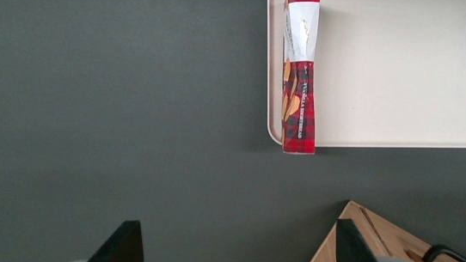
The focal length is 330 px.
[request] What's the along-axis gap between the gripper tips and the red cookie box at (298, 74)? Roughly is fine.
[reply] approximately 31 centimeters
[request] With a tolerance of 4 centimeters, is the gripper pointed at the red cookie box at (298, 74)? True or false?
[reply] false
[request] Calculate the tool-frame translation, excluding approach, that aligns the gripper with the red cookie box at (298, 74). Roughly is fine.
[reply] right: 7 centimeters, up: 6 centimeters
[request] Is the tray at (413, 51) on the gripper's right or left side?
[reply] right
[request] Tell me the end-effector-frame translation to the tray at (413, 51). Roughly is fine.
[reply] right: 25 centimeters, up: 9 centimeters, forward: 36 centimeters
